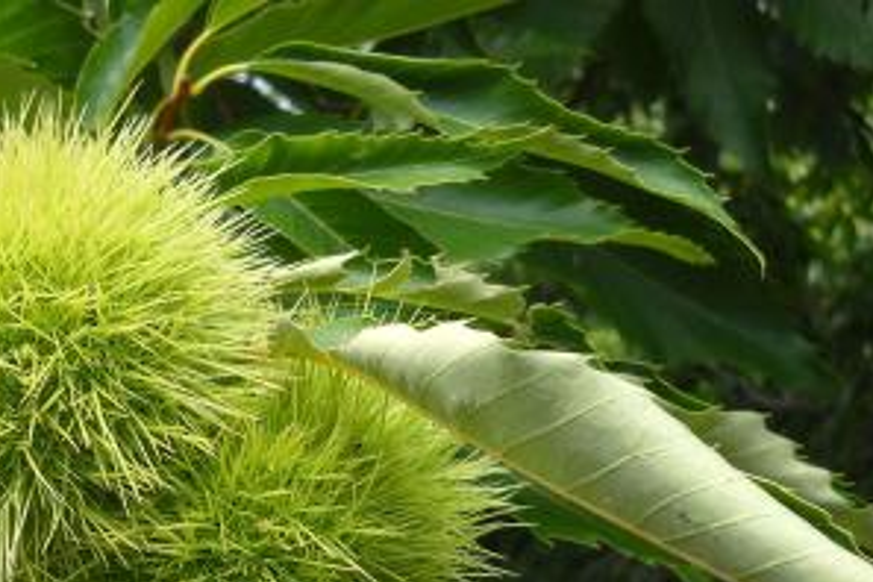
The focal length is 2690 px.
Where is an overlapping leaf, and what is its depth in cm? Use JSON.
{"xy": [504, 110], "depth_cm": 46.5}
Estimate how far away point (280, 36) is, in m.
0.49
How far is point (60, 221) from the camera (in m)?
0.42
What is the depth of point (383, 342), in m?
0.39
